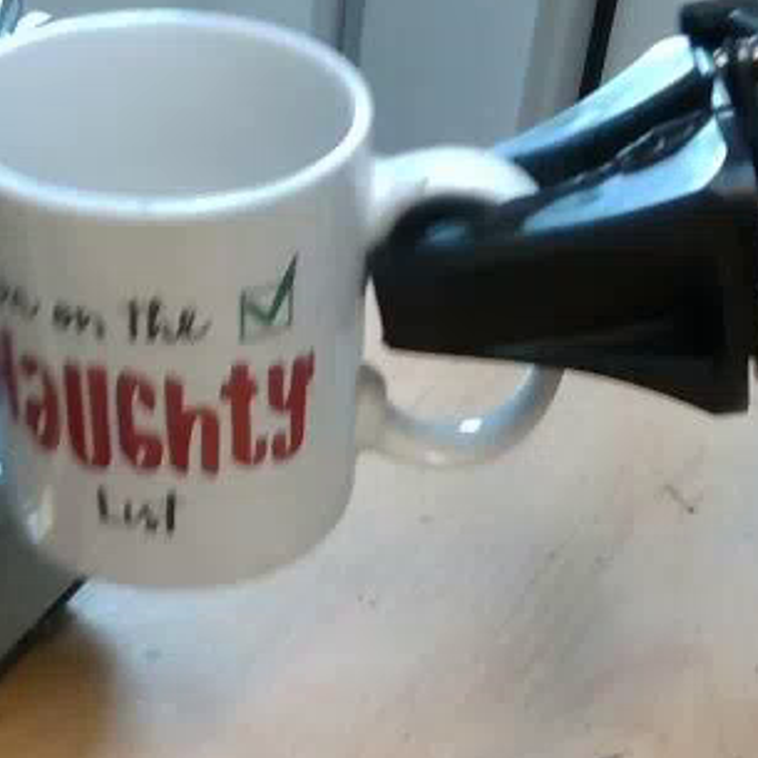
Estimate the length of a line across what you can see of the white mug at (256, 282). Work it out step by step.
Real size ≈ 11.2 cm
Edge pixels: (204, 12), (309, 549)
Size in the image = √((309 − 204)² + (549 − 12)²) = 547 px
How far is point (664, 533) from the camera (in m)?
0.518
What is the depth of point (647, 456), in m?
0.553
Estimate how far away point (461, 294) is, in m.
0.287
